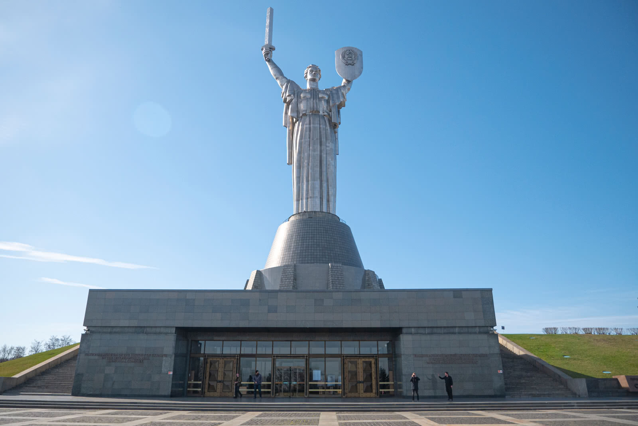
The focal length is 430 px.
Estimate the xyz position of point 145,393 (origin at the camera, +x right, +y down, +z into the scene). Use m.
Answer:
(-8.85, 9.20, 21.92)

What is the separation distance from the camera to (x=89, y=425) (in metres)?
11.6

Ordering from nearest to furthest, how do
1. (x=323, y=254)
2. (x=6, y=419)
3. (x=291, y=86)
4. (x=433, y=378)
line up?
(x=6, y=419)
(x=433, y=378)
(x=323, y=254)
(x=291, y=86)

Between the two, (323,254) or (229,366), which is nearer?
(229,366)

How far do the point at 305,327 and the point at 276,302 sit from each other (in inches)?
81.8

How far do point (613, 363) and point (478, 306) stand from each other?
15.0m

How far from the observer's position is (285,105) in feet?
129

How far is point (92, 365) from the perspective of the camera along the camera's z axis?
2258cm

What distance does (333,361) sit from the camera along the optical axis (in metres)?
23.2

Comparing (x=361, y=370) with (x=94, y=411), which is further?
(x=361, y=370)

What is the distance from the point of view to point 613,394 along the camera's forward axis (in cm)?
2162

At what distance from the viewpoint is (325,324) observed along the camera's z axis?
23.0 m

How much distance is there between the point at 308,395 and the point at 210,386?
5.35 m

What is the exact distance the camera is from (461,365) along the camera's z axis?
868 inches

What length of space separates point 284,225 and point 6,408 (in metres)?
20.6

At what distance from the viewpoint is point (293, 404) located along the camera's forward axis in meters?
17.6

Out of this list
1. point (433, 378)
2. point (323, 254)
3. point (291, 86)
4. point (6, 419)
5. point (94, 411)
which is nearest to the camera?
point (6, 419)

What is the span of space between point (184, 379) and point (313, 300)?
27.0ft

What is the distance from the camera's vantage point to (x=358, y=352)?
23.5 metres

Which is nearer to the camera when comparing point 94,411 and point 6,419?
point 6,419

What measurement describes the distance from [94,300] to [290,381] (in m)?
11.8

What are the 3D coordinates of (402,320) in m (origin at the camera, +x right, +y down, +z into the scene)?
(4.44, 5.77, 22.94)

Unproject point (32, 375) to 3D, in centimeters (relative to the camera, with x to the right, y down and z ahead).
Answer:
(-1706, 967, 2559)
